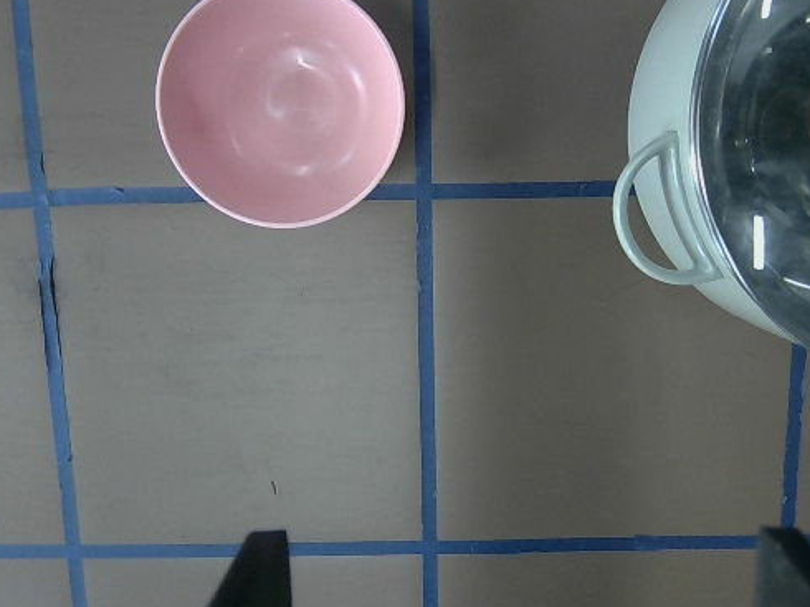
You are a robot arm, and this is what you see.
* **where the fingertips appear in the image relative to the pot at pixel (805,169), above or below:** below
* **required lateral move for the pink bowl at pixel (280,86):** left
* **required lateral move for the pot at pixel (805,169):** right
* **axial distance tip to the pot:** 27.8cm
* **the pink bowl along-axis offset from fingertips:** 31.3cm
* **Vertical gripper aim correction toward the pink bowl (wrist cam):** up
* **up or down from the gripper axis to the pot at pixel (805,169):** up
